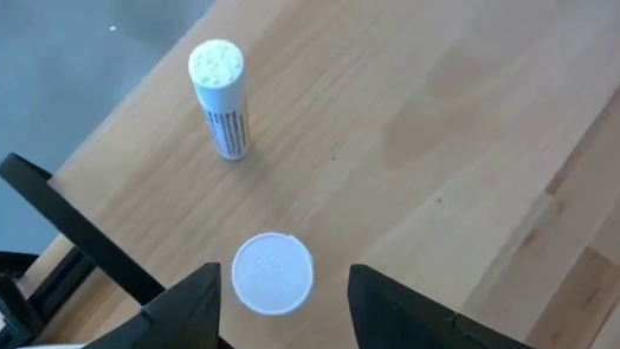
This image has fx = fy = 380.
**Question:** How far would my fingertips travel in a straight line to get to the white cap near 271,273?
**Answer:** 15 mm

